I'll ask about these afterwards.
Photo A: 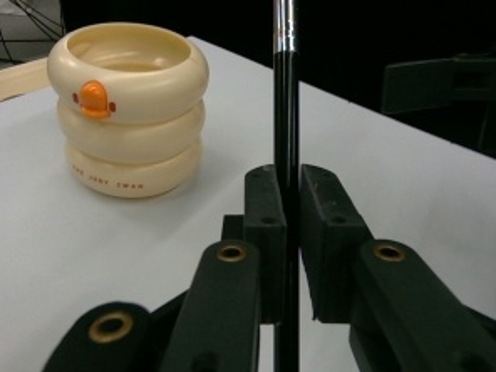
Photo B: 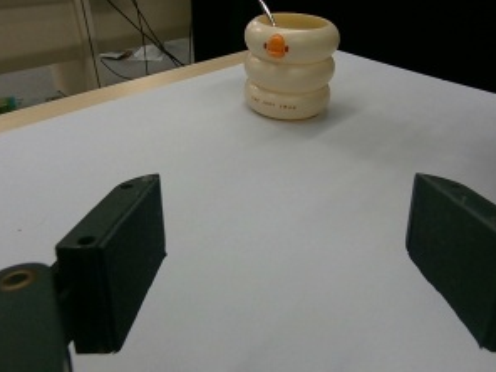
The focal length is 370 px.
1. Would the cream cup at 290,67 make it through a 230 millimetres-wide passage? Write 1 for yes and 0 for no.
1
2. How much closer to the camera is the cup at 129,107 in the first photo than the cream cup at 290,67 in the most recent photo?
161 millimetres
